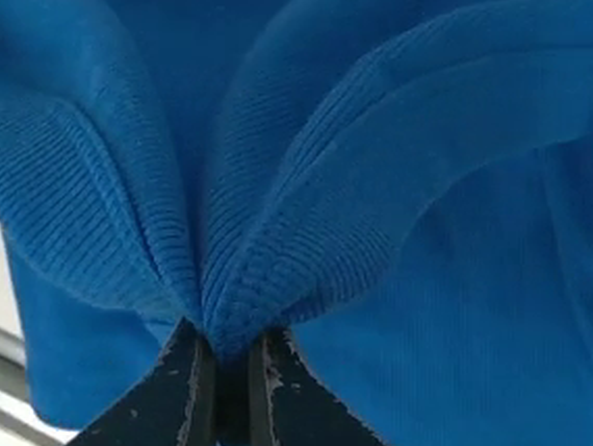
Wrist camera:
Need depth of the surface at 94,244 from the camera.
Roughly 0.15 meters.
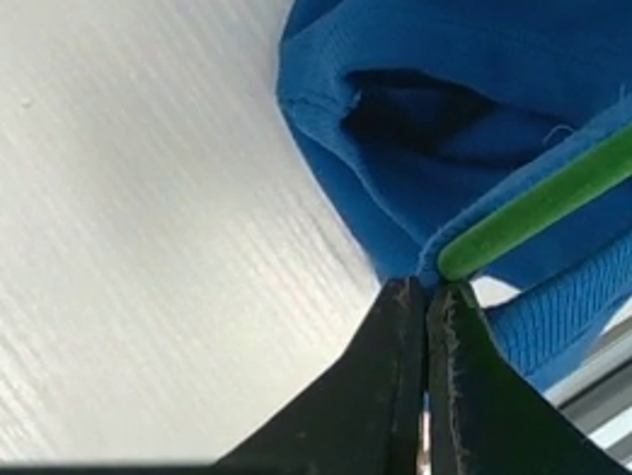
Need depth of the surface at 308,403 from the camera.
Roughly 0.10 meters.
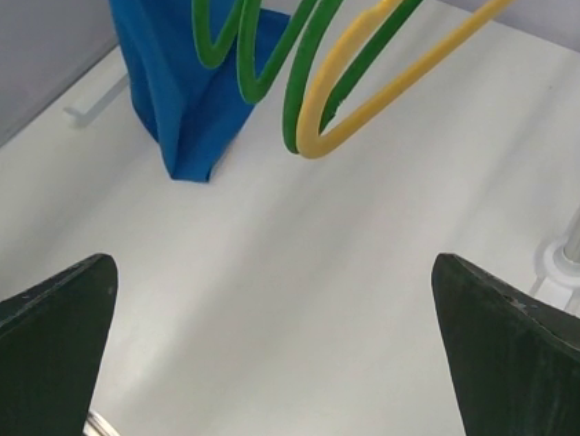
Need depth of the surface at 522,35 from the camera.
Roughly 0.73 meters.
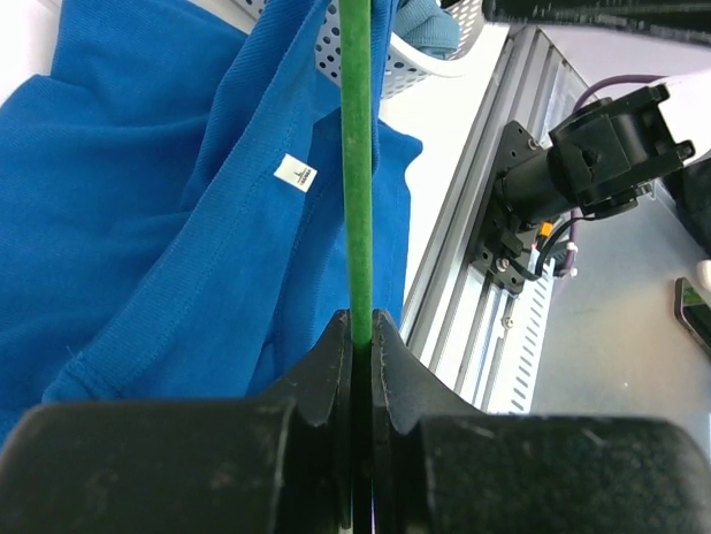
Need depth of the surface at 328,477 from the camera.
Roughly 0.05 meters.
